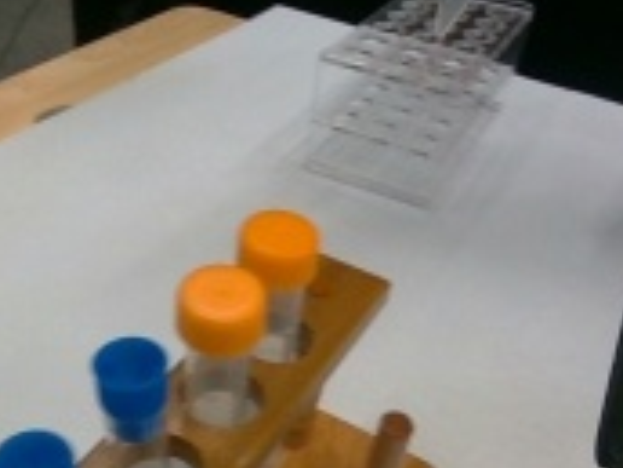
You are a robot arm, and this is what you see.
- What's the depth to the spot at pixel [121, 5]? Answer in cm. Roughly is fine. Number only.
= 158
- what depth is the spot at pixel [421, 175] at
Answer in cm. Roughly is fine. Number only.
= 48
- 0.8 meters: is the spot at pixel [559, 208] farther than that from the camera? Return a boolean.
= false
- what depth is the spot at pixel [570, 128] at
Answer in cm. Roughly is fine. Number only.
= 57
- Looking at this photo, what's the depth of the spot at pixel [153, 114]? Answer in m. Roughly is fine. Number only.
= 0.52
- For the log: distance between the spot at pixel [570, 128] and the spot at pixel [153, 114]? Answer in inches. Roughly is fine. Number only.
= 11
